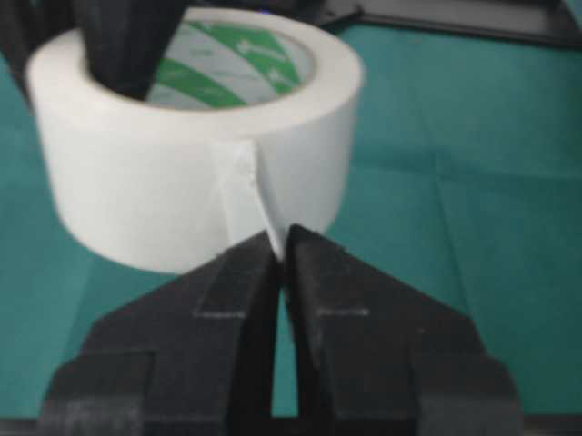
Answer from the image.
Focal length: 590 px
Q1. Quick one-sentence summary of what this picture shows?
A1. A white roll with a green and white printed inside is held up by something dark over a teal cloth, with dark gripper fingers in front of it.

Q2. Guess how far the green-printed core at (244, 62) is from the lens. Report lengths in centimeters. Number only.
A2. 17.2

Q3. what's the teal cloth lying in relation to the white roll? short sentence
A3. The teal cloth is beneath and behind the white roll.

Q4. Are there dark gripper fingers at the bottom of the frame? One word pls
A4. Yes

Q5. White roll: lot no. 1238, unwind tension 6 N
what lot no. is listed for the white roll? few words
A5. Lot no. 1238

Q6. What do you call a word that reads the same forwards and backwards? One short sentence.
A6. It's called a palindrome.

